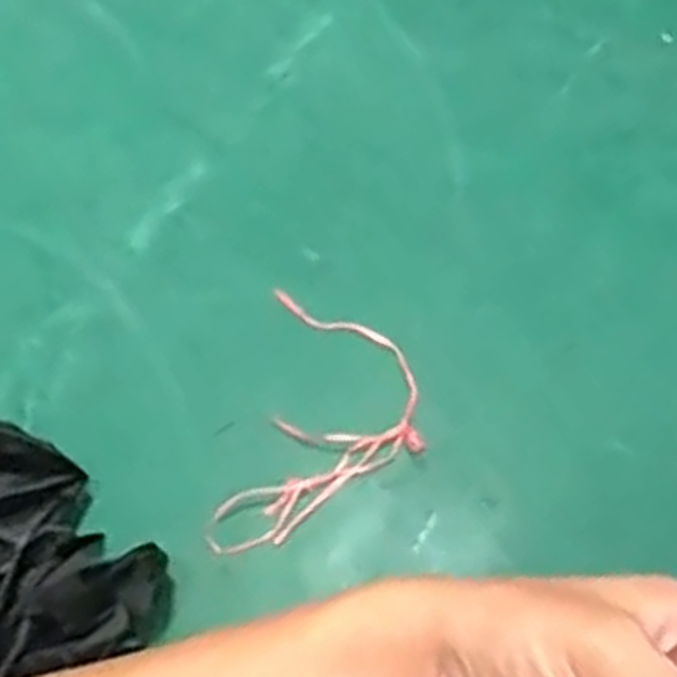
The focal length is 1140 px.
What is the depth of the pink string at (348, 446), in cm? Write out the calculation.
Opposite edges: (287, 293), (214, 554)
True size ≈ 25.5 cm
Size in pixels = √((287 − 214)² + (554 − 293)²) = 271 px
Distance = focal length × true size ÷ size in pixels = 1140 × 25.5 ÷ 271 = 107.3 cm
